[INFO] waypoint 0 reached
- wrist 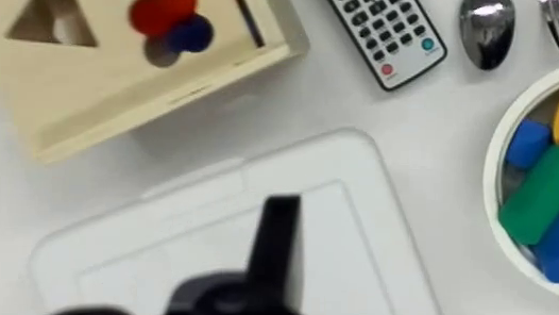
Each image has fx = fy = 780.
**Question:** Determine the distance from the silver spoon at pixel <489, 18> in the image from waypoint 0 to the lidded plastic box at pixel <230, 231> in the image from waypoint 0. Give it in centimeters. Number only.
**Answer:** 22.7

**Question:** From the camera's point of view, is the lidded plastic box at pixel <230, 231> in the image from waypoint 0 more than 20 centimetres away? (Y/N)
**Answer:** Y

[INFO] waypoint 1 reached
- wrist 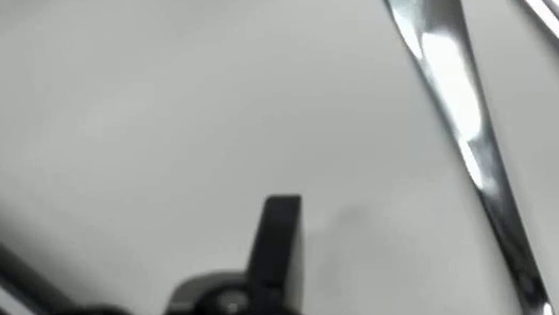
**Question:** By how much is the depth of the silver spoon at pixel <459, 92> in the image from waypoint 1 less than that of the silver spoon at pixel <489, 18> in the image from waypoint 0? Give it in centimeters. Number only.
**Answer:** 32.5

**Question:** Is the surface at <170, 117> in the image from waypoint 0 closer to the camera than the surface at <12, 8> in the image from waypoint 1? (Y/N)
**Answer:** N

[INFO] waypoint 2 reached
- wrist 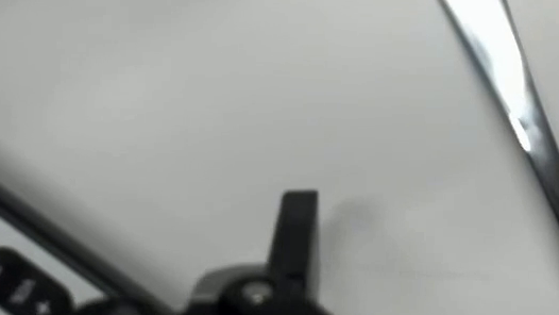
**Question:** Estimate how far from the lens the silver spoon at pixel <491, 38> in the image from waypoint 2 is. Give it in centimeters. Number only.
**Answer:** 17.4

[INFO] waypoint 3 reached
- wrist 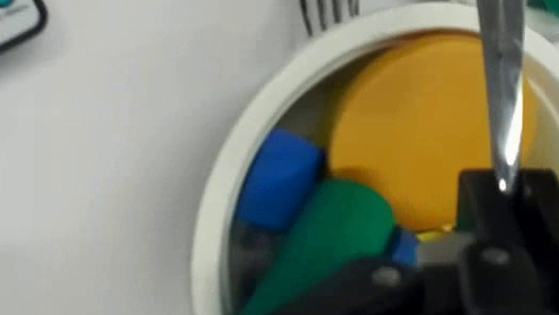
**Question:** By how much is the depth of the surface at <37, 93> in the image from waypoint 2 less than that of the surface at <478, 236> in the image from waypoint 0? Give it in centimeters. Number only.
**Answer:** 34.8

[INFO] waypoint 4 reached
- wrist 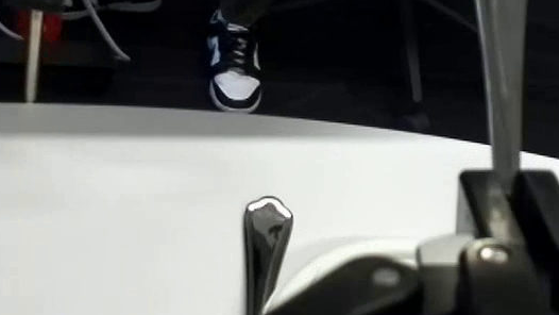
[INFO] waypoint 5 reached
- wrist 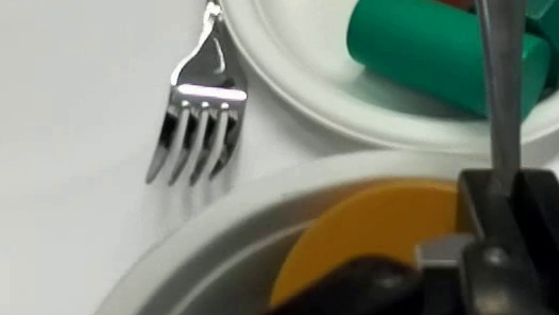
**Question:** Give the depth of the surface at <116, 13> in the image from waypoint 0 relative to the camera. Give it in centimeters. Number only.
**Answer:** 40.7

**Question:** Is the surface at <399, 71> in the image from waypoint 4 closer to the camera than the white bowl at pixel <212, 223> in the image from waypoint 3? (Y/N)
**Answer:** N

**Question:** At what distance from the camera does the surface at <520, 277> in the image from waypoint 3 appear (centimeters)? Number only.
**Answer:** 12.0

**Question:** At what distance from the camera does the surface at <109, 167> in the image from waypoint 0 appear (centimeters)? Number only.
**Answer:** 55.8

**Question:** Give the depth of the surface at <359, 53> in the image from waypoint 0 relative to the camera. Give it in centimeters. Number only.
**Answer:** 52.5

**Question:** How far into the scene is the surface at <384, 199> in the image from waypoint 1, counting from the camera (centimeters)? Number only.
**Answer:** 17.9

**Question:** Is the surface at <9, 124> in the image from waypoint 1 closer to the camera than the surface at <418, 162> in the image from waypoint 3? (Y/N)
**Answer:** Y

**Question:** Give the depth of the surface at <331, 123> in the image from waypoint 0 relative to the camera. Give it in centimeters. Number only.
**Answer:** 53.5

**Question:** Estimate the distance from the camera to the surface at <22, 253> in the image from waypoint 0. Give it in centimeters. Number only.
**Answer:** 57.6

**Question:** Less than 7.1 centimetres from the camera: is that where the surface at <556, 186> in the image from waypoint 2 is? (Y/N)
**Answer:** N

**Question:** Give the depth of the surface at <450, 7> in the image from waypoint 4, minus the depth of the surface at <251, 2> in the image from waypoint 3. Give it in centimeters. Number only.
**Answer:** 180.5

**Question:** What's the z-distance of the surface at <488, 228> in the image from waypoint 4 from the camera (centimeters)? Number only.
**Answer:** 14.0

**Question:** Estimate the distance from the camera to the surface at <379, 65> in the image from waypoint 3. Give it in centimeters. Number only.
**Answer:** 27.7

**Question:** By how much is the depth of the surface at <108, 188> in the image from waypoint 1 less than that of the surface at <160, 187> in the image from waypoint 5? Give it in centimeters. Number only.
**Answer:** 6.1

